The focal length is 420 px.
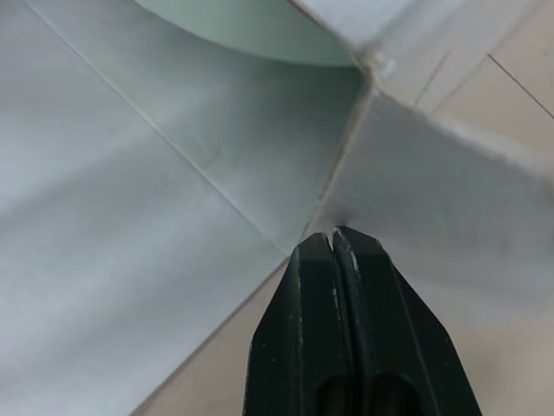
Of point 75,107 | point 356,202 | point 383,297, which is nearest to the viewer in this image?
point 383,297

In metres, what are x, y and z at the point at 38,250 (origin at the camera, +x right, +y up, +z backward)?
(-0.075, -0.013, -0.133)

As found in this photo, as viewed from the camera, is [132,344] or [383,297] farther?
[132,344]

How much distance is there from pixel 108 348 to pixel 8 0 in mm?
137

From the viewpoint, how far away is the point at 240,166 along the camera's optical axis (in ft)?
0.496

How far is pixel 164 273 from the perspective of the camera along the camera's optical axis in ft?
0.447

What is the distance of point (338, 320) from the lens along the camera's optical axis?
0.212 feet

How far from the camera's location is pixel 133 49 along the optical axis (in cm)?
16.2

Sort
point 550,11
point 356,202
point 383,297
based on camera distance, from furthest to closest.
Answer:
point 550,11
point 356,202
point 383,297

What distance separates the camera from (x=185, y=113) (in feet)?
0.512

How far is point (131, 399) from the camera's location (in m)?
0.123

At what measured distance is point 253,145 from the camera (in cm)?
15.4

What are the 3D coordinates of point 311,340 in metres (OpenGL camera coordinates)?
(0.005, -0.020, -0.062)

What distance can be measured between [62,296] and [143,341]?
0.028m

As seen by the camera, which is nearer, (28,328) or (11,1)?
(28,328)

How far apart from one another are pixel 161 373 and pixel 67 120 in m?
0.092

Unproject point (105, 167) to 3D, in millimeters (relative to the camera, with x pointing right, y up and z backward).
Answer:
(-59, 14, -145)

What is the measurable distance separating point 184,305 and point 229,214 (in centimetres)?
3.4

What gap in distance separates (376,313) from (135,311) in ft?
0.299

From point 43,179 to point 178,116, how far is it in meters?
0.050

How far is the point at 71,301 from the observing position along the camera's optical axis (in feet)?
0.425

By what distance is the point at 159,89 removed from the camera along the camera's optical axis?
15.8 centimetres
